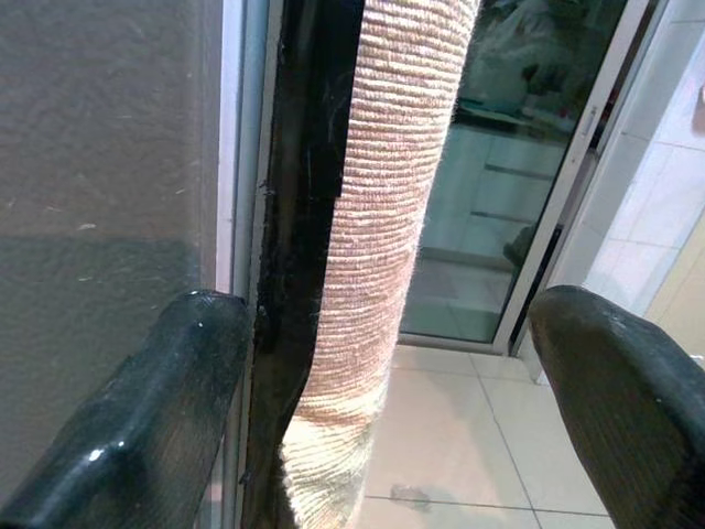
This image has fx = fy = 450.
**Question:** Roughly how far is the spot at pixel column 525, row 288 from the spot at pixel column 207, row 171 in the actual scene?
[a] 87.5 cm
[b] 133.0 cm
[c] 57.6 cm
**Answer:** [b] 133.0 cm

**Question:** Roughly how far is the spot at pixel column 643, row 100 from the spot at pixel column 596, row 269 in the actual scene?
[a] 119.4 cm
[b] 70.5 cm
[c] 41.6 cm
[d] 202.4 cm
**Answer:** [c] 41.6 cm

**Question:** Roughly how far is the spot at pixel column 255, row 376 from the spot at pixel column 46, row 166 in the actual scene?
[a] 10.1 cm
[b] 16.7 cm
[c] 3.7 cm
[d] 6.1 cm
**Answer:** [d] 6.1 cm

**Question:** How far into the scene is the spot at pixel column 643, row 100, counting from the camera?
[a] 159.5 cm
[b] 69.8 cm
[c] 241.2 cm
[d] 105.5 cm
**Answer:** [d] 105.5 cm

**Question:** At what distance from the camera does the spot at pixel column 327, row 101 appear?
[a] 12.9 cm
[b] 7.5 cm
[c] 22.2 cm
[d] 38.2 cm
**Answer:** [b] 7.5 cm

